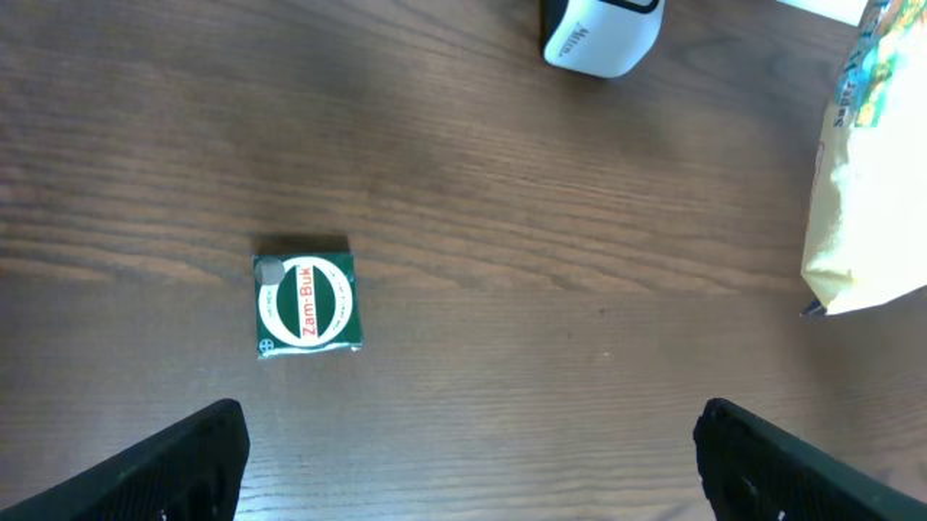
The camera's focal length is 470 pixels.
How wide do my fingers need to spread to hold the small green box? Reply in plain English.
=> The width across the small green box works out to 6.0 centimeters.
